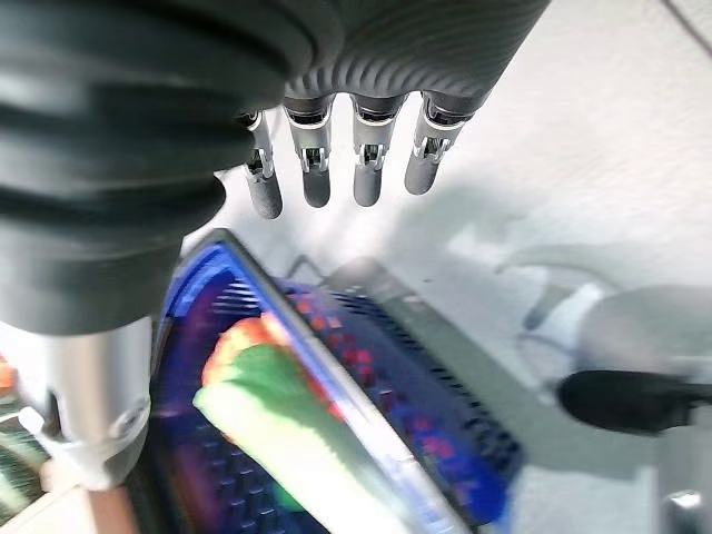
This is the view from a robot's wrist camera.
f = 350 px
What distance separates the point at <399, 276> from the point at <559, 442>? Answer in mm. A rough figure will do. Digits only. -> 348
What depth would a depth sensor at the camera report for the point at <146, 491>? Answer in mm. A rough figure will do. Digits only. -> 409
How much is the distance from the point at <485, 275> to the point at <585, 61>? Answer in mm. A rough figure will do. Digits only. -> 363
Depth estimate for the point at <485, 275>, please. Answer in mm. A rough figure will do. Digits only. -> 587
In this image, which is closer: the point at <434, 61> or the point at <476, 372>? -> point at <434, 61>
Q: distance between the point at <476, 372> and the point at <146, 491>? Answer in mm. A rough figure will do. Digits only. -> 482
